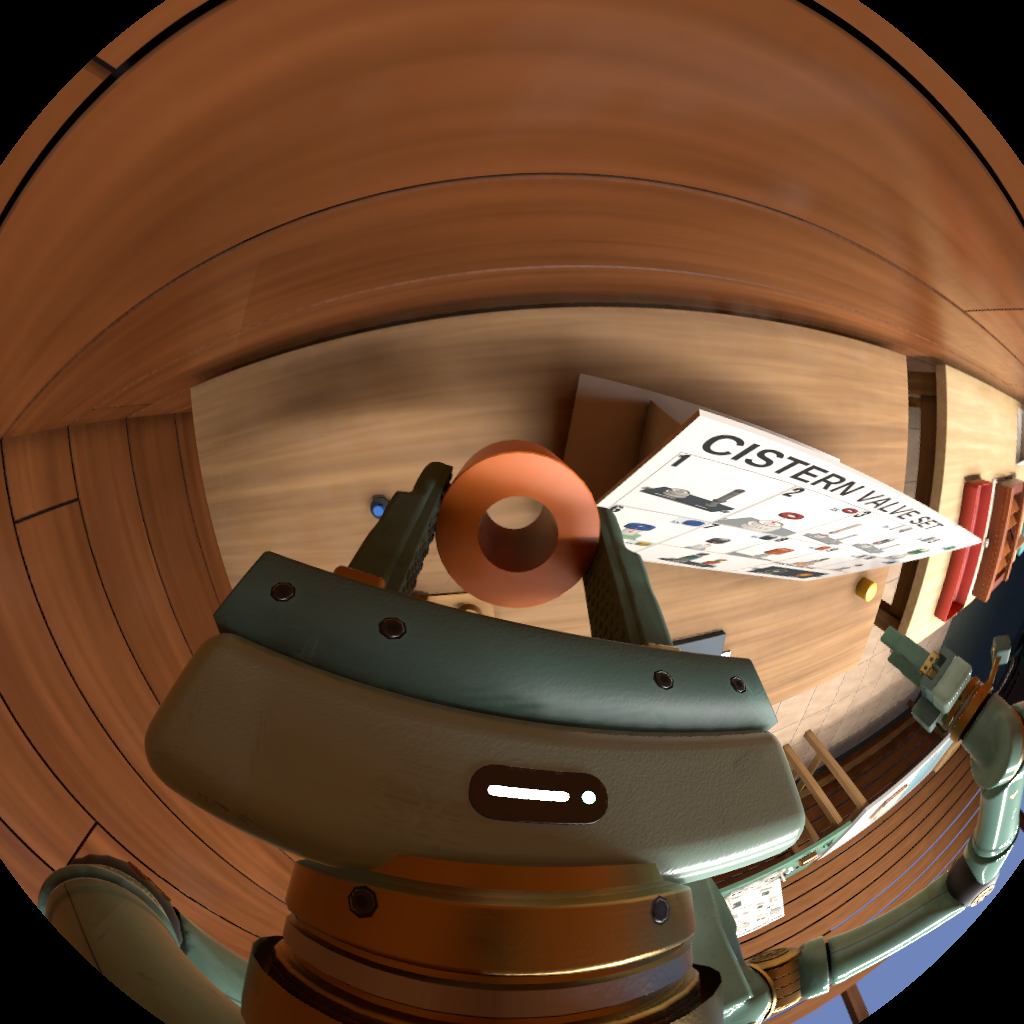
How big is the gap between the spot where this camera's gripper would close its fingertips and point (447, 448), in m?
0.254

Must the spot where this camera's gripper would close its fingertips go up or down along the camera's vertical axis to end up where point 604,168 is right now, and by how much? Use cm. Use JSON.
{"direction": "up", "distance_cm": 16.9}

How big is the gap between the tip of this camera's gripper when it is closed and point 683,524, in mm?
166

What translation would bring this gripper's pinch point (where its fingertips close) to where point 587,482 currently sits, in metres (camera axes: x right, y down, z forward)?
(0.080, -0.029, 0.245)

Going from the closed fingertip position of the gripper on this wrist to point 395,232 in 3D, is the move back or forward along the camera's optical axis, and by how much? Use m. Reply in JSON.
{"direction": "forward", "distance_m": 0.026}

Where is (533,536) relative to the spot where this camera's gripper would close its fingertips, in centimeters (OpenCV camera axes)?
(0.7, 1.3, 0.9)

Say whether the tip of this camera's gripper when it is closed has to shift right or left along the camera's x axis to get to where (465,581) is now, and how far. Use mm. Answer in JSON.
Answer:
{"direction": "left", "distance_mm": 19}

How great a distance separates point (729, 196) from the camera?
136 mm

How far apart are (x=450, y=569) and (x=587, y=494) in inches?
2.16

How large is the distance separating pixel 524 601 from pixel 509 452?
0.180 feet

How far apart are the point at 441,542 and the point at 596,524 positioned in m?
0.054

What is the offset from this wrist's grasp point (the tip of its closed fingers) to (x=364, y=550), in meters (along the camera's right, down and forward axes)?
(-0.040, 0.012, -0.064)

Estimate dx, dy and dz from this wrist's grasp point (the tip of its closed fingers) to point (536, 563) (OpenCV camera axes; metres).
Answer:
(0.006, 0.021, -0.018)

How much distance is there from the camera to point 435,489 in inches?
4.93

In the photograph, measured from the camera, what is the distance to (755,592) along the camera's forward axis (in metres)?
0.448

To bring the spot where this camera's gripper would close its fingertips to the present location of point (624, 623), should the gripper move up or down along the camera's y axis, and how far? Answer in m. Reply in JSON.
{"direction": "down", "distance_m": 0.033}

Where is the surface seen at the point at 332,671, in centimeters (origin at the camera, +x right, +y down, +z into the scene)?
(-2.7, 2.4, 4.8)

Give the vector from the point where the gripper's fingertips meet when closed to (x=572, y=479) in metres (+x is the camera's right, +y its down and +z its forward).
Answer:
(0.018, -0.008, -0.029)

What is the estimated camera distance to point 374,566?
85mm

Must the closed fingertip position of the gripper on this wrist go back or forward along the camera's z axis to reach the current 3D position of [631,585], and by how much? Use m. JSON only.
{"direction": "back", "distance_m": 0.045}
